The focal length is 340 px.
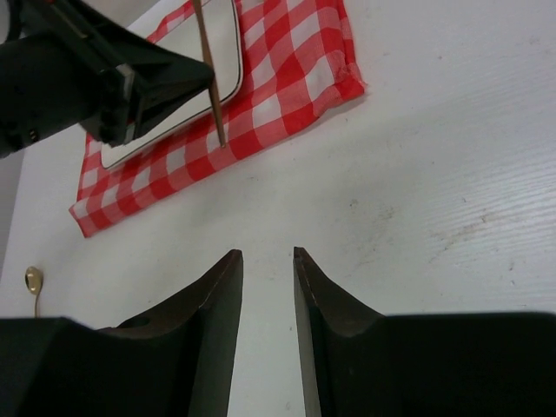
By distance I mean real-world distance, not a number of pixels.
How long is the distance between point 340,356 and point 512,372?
0.02 m

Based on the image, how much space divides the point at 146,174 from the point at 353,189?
26.9 cm

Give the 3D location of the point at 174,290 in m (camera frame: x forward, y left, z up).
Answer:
(0.380, 0.117, -0.088)

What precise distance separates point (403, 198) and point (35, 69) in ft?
0.84

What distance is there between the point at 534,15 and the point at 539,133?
0.298 ft

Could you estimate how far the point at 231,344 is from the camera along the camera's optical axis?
0.369 ft

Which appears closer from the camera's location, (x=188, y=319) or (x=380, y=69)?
(x=188, y=319)

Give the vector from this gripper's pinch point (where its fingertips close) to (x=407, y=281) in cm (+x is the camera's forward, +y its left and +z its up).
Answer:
(9.9, -9.8, -3.2)

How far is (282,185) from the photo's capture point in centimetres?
33.0

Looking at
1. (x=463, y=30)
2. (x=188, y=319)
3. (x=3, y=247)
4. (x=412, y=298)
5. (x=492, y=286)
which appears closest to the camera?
(x=188, y=319)

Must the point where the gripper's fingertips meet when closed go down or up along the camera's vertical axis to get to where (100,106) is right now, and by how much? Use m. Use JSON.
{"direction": "up", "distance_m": 0.088}

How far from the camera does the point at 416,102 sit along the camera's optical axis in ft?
0.90

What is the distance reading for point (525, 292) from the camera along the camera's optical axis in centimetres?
20.9

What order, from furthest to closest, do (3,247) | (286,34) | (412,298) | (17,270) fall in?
(3,247), (17,270), (286,34), (412,298)

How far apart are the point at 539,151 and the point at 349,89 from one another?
0.483 ft

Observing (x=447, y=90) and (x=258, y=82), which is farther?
(x=258, y=82)

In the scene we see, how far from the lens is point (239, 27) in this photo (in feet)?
1.33

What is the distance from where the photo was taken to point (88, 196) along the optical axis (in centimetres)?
49.1

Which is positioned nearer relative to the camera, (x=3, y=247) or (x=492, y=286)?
(x=492, y=286)

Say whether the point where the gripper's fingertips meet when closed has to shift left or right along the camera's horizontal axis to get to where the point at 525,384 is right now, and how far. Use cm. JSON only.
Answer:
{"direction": "right", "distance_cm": 2.6}

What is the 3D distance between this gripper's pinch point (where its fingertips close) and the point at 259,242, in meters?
0.18

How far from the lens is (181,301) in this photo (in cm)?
8.9

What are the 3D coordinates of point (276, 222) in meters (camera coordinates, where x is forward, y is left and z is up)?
(0.324, 0.003, -0.011)

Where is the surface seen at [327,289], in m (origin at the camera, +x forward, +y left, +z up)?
(0.095, -0.013, -0.022)

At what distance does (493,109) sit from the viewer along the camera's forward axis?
9.55 inches

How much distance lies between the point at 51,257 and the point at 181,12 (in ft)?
1.44

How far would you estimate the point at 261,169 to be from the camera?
0.35 meters
